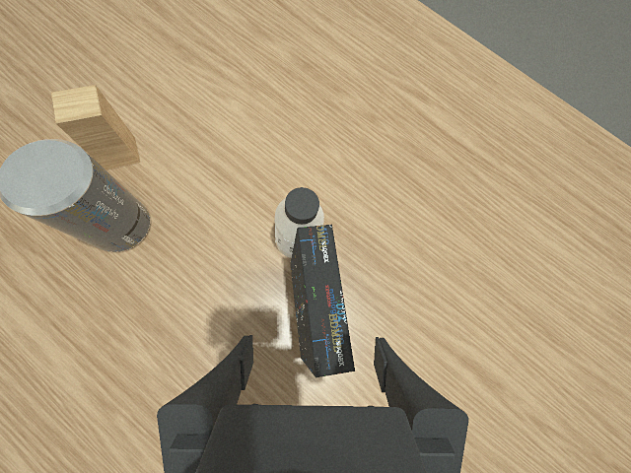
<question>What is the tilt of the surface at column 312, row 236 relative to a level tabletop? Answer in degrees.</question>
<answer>0°</answer>
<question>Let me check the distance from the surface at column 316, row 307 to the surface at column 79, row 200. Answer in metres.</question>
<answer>0.20 metres</answer>
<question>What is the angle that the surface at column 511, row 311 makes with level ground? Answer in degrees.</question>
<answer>0°</answer>
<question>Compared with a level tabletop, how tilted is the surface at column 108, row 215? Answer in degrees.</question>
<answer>90°</answer>
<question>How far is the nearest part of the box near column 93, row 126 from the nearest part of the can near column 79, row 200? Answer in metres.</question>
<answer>0.04 metres</answer>
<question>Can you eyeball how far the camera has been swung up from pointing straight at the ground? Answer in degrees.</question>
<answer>18°</answer>
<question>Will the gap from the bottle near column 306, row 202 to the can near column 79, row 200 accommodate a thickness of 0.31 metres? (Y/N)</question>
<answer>N</answer>
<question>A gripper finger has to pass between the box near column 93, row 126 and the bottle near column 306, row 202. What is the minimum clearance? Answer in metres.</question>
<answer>0.19 metres</answer>
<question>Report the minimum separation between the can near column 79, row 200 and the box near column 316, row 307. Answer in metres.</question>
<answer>0.17 metres</answer>
